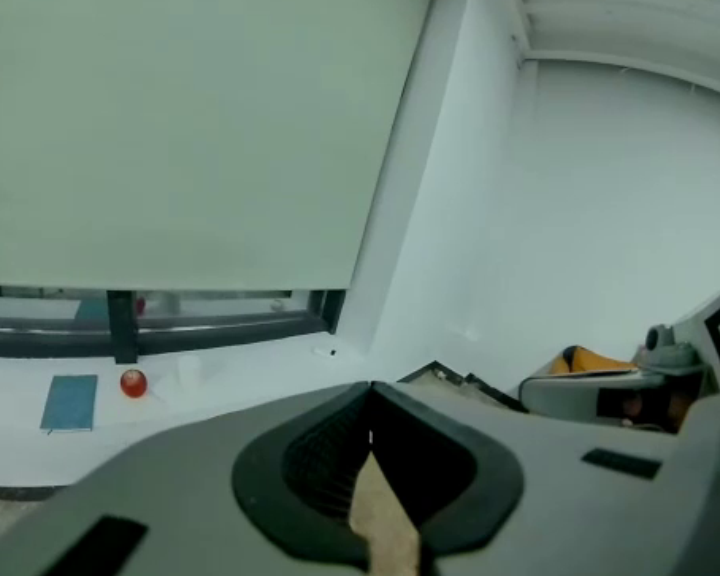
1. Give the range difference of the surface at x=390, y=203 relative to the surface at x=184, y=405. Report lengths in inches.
It's 15.9 inches farther away.
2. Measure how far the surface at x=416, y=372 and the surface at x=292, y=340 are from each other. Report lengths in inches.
It's about 38.3 inches.
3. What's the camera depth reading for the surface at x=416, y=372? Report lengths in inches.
Looks like 65.3 inches.
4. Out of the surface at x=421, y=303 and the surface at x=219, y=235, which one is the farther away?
The surface at x=421, y=303.
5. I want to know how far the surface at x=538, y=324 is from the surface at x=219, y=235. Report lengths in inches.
Just about 74.2 inches.
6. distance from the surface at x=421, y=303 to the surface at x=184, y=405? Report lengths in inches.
approx 44.0 inches
